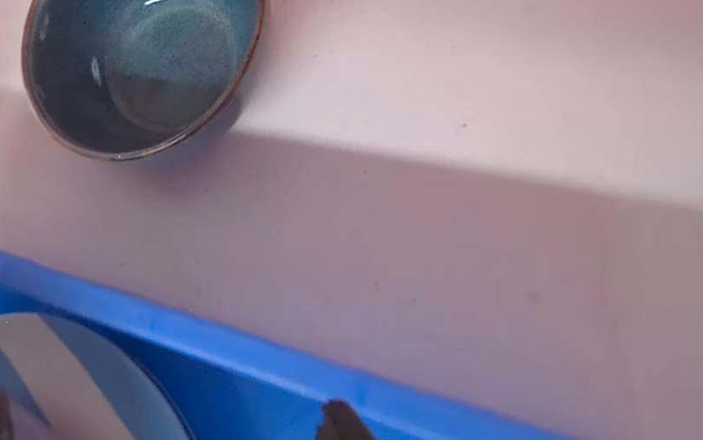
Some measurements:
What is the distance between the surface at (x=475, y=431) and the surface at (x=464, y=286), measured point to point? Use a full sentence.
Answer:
The vector from the surface at (x=475, y=431) to the surface at (x=464, y=286) has a length of 10.5 centimetres.
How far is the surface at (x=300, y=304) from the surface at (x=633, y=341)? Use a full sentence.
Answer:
The 3D distance between the surface at (x=300, y=304) and the surface at (x=633, y=341) comes to 13.6 centimetres.
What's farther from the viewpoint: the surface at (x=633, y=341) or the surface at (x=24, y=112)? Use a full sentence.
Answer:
Comparing the surface at (x=24, y=112) and the surface at (x=633, y=341), the more distant object is the surface at (x=24, y=112).
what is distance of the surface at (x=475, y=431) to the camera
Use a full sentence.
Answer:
Looking through the camera, the surface at (x=475, y=431) is about 20.6 centimetres away.
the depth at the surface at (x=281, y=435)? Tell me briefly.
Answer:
The surface at (x=281, y=435) is at a depth of 30.1 centimetres.
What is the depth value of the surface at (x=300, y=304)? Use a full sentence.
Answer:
The range from the camera to the surface at (x=300, y=304) is 31.2 centimetres.
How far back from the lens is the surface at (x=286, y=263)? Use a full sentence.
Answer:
In camera coordinates, the surface at (x=286, y=263) has a depth of 31.6 centimetres.
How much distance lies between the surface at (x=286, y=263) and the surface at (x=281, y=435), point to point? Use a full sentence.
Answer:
The Euclidean distance from the surface at (x=286, y=263) to the surface at (x=281, y=435) measures 7.4 centimetres.
